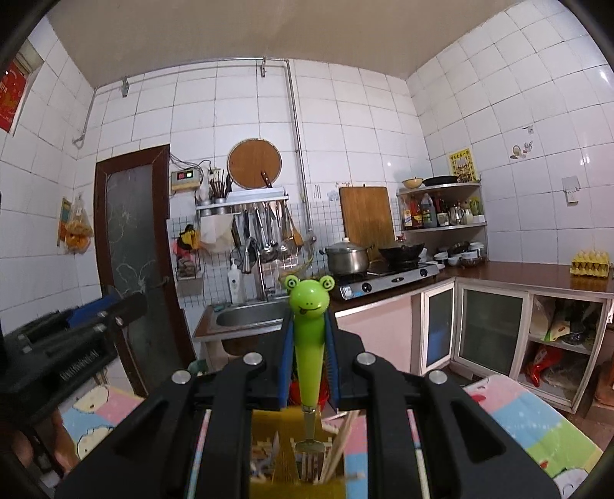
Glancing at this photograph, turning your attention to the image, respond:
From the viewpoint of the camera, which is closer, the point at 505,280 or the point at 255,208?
the point at 505,280

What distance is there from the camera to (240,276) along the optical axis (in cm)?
143.6

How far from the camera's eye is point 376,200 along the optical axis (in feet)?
5.812

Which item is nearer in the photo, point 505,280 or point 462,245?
point 505,280

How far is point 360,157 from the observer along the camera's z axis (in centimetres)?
175.9

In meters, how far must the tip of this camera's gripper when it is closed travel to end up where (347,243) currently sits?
1.226

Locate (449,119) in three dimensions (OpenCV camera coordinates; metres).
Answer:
(1.294, -1.211, 1.619)

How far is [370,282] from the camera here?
120.0 centimetres

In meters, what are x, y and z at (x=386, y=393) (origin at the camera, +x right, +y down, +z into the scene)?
(0.023, 0.041, 0.058)

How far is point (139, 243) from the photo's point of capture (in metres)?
1.308

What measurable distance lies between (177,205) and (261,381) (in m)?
1.586

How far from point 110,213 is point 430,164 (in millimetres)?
2790

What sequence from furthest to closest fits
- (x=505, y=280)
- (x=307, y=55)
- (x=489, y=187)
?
(x=307, y=55)
(x=489, y=187)
(x=505, y=280)

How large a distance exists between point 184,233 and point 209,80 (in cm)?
126.2

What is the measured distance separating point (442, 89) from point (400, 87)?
506 millimetres

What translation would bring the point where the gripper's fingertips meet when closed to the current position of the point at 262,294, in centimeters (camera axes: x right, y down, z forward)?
(-29.2, 23.5, 135.4)

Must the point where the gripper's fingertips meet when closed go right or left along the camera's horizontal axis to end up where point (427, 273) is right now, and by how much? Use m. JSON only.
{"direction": "right", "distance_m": 0.730}

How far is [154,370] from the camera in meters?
1.333

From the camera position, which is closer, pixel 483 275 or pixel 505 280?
pixel 505 280

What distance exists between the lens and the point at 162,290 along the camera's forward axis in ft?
4.461

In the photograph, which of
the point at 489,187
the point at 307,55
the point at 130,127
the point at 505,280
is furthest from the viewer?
the point at 307,55

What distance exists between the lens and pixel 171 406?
49 mm

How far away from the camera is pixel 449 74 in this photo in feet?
4.603

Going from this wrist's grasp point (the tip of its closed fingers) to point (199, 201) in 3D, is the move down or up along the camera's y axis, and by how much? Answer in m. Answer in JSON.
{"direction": "up", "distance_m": 0.352}

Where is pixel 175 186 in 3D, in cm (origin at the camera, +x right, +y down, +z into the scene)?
(-85.7, -42.3, 132.2)

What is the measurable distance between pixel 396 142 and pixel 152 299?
2.351 meters

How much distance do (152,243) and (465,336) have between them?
7.159ft
